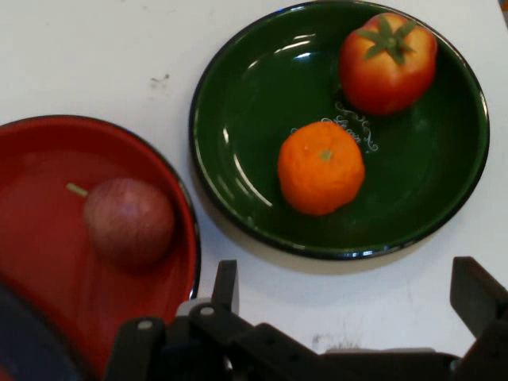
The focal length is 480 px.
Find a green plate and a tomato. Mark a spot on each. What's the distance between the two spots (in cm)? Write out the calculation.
Green plate: at (239, 159), depth ≈ 39.3 cm
Tomato: at (387, 63), depth ≈ 34.9 cm
Difference across the image ≈ 12.7 cm
Depth difference = 39.3 - 34.9 = 4.4 cm
Straight-line distance = √(difference across the image² + depth difference²) = √(12.7² + 4.4²) = 13.4 cm
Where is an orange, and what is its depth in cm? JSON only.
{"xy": [321, 167], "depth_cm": 33.3}
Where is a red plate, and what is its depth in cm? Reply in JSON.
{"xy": [32, 229], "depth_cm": 38.5}
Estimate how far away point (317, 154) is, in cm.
33.6
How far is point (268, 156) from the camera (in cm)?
39.4
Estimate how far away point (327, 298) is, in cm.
34.8
